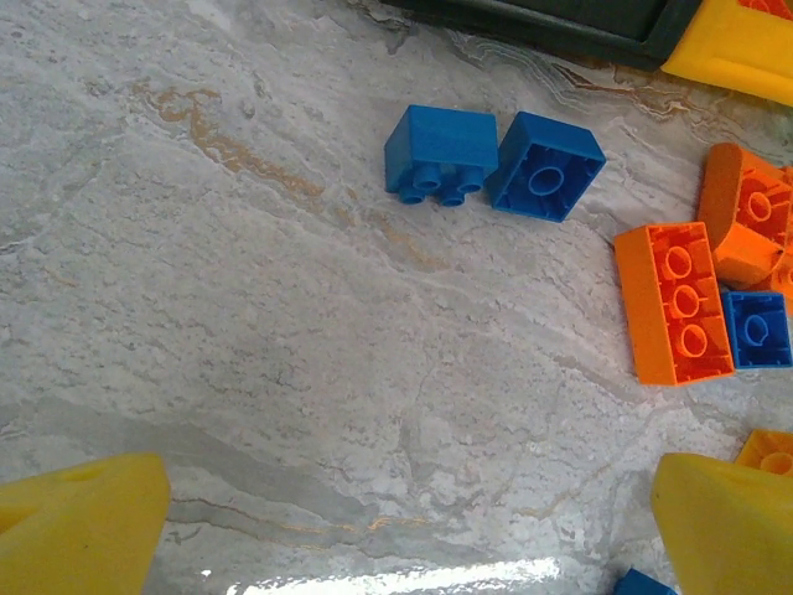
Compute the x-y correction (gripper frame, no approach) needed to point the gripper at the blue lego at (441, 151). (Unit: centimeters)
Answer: right 1.0 centimeters and up 4.6 centimeters
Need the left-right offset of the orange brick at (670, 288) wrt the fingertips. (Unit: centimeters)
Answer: right 10.5 centimeters
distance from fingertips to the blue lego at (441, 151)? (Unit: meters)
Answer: 0.106 meters
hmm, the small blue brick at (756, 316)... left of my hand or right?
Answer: right
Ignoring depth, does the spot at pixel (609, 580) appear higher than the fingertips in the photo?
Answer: no
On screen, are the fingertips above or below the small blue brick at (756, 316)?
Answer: below
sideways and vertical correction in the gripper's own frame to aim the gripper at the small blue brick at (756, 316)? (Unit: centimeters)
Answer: right 14.6 centimeters and down 2.2 centimeters
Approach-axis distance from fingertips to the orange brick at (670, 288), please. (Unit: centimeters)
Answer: 10.9 centimeters
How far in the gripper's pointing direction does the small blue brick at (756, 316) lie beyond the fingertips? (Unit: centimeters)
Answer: 11.1 centimeters
